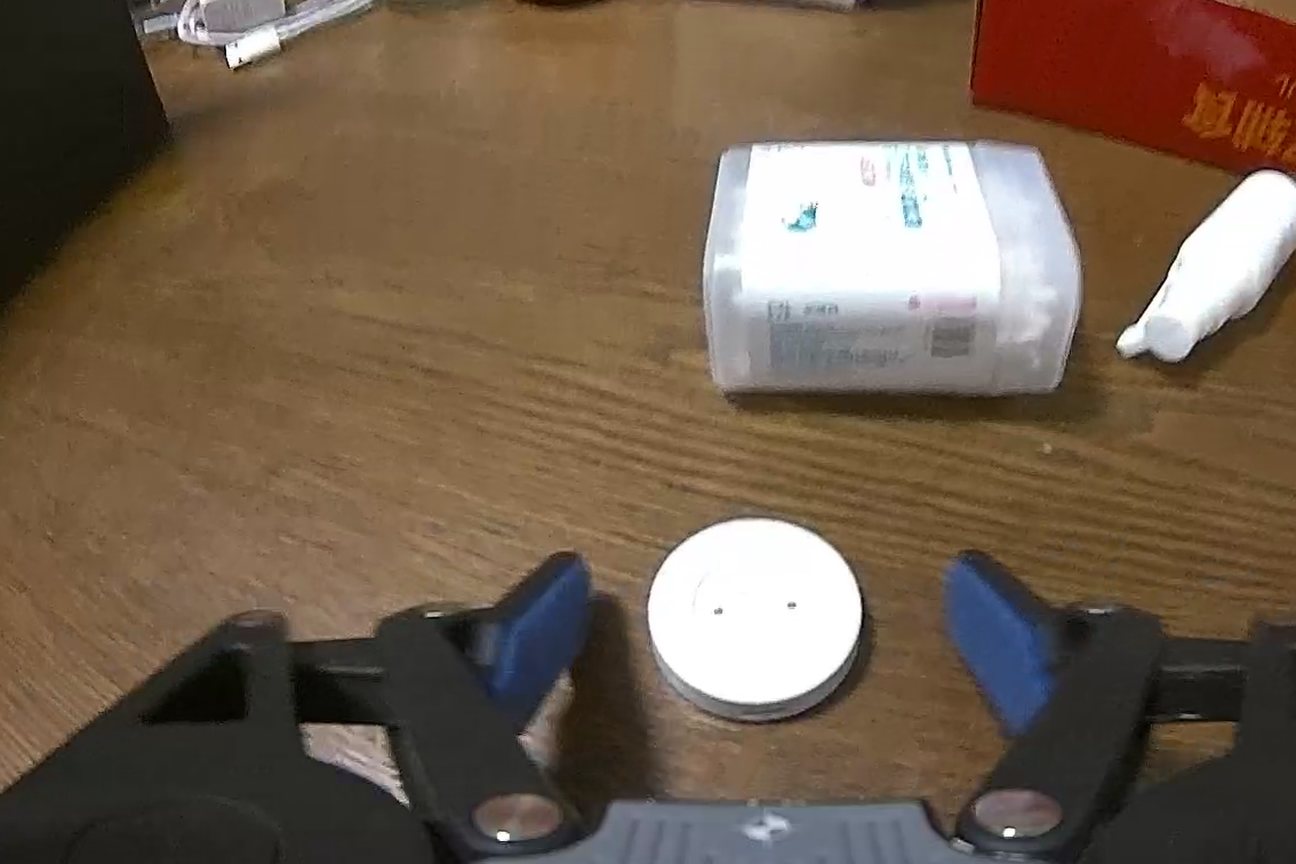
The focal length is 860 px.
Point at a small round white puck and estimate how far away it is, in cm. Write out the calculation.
Location: (752, 608)
Edge pixels: (648, 620), (862, 620)
Span in the image = 862 - 648 = 214 px
True span ≈ 4.0 cm
Distance = focal length · true span / span in the image = 860 · 4.0 / 214 = 16.1 cm
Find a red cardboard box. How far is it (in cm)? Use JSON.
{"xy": [1146, 21], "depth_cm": 27.5}
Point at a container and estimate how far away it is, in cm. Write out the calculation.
Location: (911, 269)
Edge pixels: (704, 268), (1080, 268)
Span in the image = 1080 - 704 = 376 px
True span ≈ 8.3 cm
Distance = focal length · true span / span in the image = 860 · 8.3 / 376 = 19.0 cm
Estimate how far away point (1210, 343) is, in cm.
22.8
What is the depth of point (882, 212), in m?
0.193
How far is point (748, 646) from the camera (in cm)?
15.0
